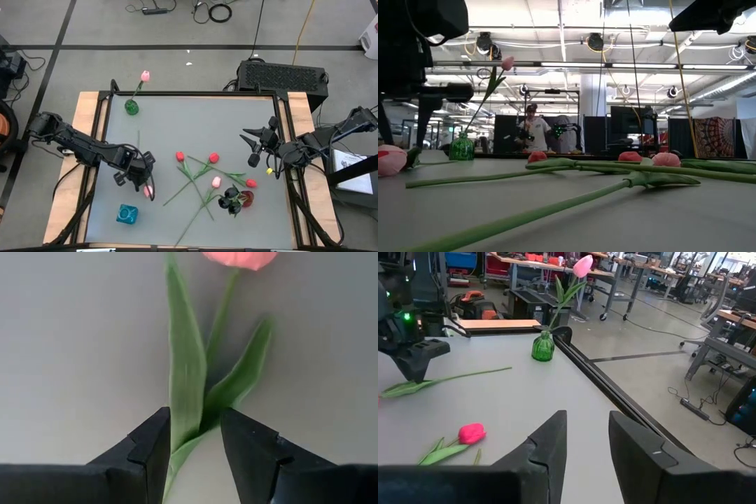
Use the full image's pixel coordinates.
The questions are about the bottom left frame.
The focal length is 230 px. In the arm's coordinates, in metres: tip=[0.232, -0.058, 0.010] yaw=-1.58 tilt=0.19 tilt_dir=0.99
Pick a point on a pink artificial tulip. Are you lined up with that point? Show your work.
Pink artificial tulip: at (193, 388)
Going straight down, the gripper lands at: (200, 414)
Offset right in the image ≈ -0.003 m
Offset up in the image ≈ 0.014 m
Image right, in the arm's axes = (cos(yaw), sin(yaw)) = (cos(-1.58), sin(-1.58)) = (-0.009, -1.000)
Image up, in the arm's axes = (-sin(yaw), cos(yaw)) = (1.000, -0.009)
Move = offset right · image right + offset up · image up = -0.003 · (-0.009, -1.000) + 0.014 · (1.000, -0.009) = (0.014, 0.003) m
Goal = tip + move = (0.232, -0.058) + (0.014, 0.003) = (0.246, -0.055) m
Distance to move = √(0.014² + 0.003²) = 0.014 m
Lined up (within 0.02 m)? 0.014 < 0.02, so yes
